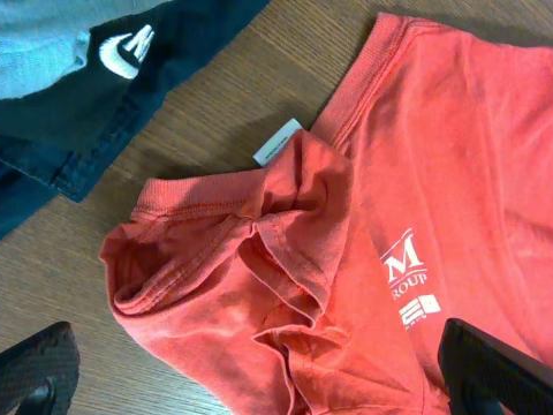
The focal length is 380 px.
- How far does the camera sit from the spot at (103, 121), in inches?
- Close to 5.8 inches.
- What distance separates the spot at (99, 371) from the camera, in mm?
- Roughly 204 millimeters.
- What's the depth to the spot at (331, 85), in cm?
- Depth: 22.2 centimeters.
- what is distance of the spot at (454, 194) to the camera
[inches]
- Roughly 10.3 inches.
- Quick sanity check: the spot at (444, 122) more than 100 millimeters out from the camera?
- Yes.
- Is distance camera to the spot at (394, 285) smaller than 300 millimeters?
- Yes.
